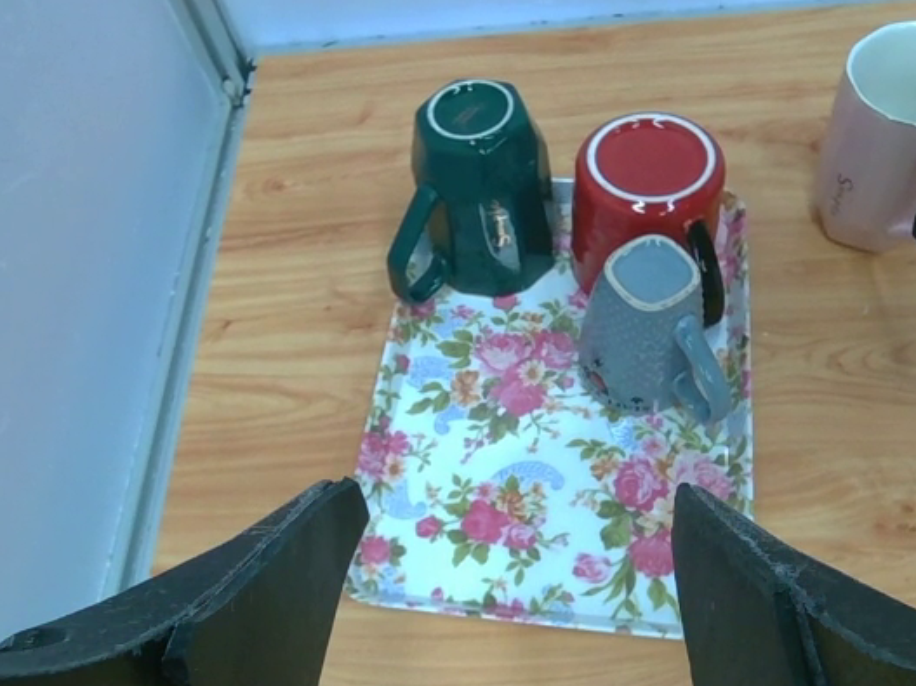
[request] If I tell a helper to swap the pale pink mug near (908, 72) with the dark green mug near (477, 212), in which direction would they carry the pale pink mug near (908, 72) across the image, right or left?
[a] left
[b] right
[reply] [a] left
[request] Suppose the pale pink mug near (908, 72) and the dark green mug near (477, 212) swapped positions. From the camera's view, which side of the pale pink mug near (908, 72) would the dark green mug near (477, 212) sit on, right or left?
[a] right
[b] left
[reply] [a] right
[request] If the left and right halves of the photo were swapped, would the red mug near (650, 160) end up in the left half?
[a] yes
[b] no
[reply] [a] yes
